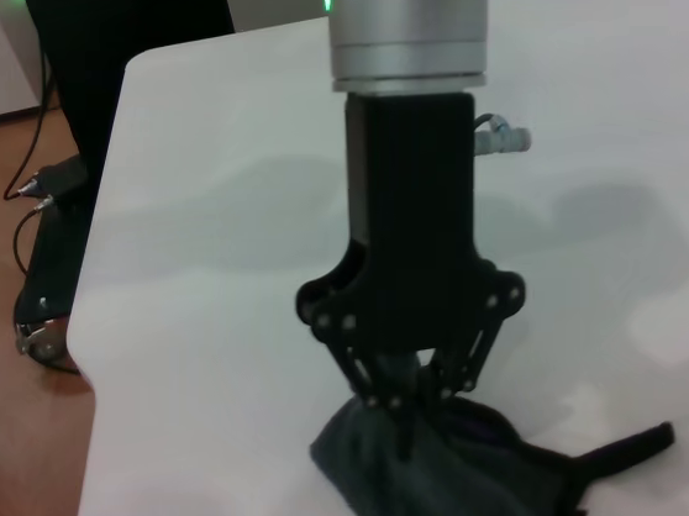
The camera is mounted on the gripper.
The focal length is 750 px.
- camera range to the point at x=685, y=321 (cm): 37.6
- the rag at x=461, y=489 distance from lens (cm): 32.3
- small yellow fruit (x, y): not in this picture
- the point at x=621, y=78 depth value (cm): 55.3
